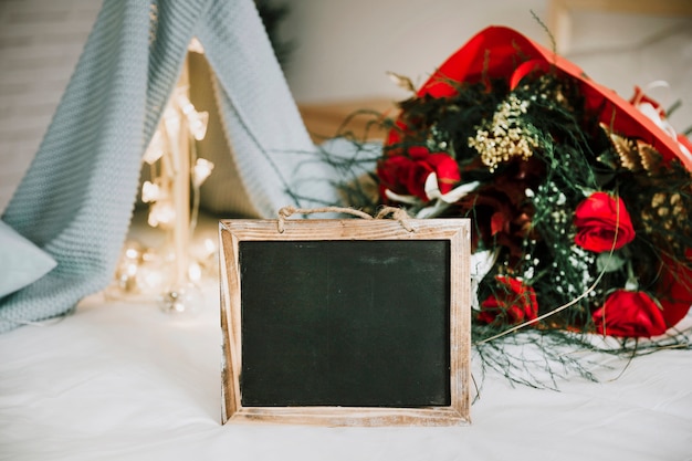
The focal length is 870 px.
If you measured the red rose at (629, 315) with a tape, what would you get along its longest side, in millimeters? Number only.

84

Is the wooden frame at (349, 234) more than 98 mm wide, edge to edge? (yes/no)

yes

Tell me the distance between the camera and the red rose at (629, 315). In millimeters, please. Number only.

1012

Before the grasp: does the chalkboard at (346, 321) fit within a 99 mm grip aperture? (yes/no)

no

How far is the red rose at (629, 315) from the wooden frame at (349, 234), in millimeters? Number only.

396

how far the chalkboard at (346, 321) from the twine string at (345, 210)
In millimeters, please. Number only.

104

